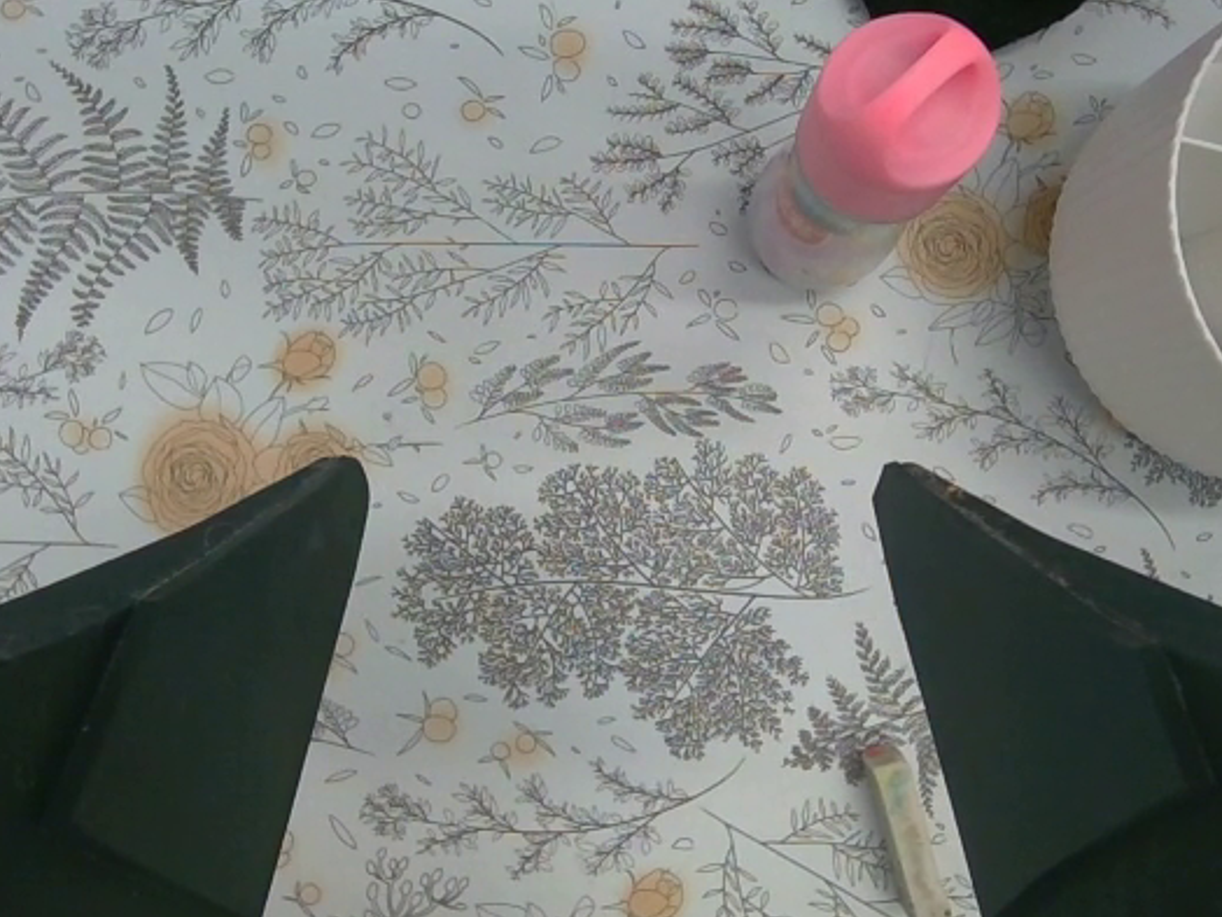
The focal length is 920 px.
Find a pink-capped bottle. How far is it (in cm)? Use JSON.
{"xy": [903, 108], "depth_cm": 19.5}
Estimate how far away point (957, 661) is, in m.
0.12
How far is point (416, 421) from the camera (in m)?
0.32
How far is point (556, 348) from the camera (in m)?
0.32
